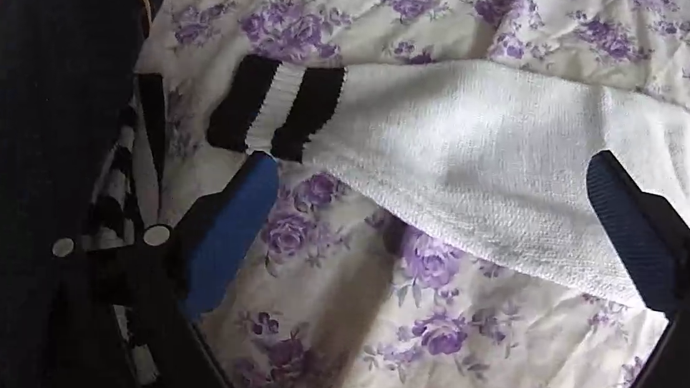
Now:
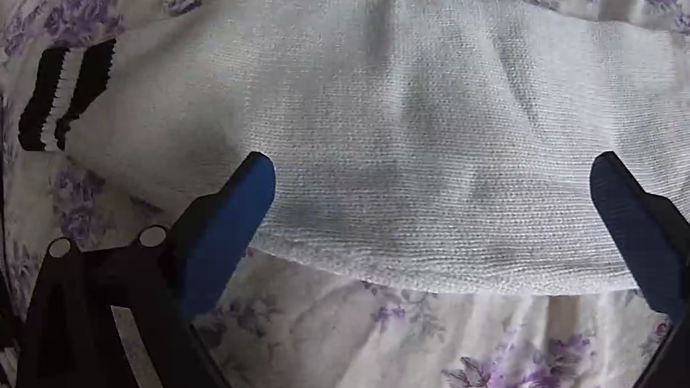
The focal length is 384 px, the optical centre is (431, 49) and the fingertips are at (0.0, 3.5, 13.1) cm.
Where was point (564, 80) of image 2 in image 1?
out of view
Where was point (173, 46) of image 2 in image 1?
[413, 92]
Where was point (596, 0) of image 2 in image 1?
out of view
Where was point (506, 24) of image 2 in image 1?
[673, 123]
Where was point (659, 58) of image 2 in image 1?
out of view
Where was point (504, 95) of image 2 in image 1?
[671, 175]
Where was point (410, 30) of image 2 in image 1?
[616, 117]
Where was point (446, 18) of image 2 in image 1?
[638, 112]
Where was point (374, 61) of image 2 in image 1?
[592, 136]
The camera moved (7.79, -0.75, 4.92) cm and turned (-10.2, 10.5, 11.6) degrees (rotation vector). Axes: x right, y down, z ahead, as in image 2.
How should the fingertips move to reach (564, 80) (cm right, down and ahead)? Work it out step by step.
Same point in image 1: out of view, so can't triangulate
Depth by eye ≈ 17.4 cm
Right of the camera ≈ 6.3 cm
Down from the camera ≈ 1.5 cm
From the fingertips = (right, down, depth) − fingertips = (6.3, 1.5, 17.4) − (0.0, 3.5, 13.1) = (6.3, -2.0, 4.3) cm
Between the fingers? no
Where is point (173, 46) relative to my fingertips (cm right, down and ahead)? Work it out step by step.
Same point in image 1: (413, 92)
Lens distortion: too large to triangulate
Depth by eye ≈ 14.6 cm
Right of the camera ≈ -11.8 cm
Down from the camera ≈ -0.1 cm
From the fingertips = (right, down, depth) − fingertips = (-11.8, -0.1, 14.6) − (0.0, 3.5, 13.1) = (-11.8, -3.6, 1.5) cm
Between the fingers? no
